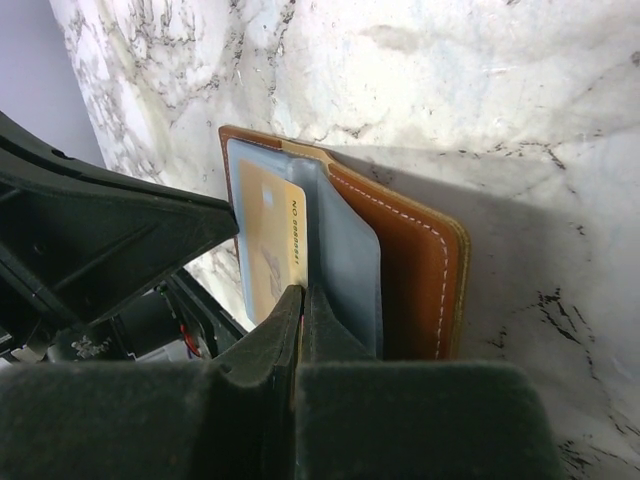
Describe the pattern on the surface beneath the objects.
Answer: It is whitish with dark, marble-like veins.
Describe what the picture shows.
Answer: Black gripper fingers are at a brown wallet-like holder with a yellowish card in it, resting on a marbled surface.
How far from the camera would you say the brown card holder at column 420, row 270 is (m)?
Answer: ~0.104 meters
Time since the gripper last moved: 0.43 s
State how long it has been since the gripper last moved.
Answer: 0.43 s
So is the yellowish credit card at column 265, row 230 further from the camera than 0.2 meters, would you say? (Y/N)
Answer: N
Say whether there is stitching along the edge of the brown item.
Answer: Yes, there is.
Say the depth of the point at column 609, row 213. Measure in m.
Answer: ~0.073 meters
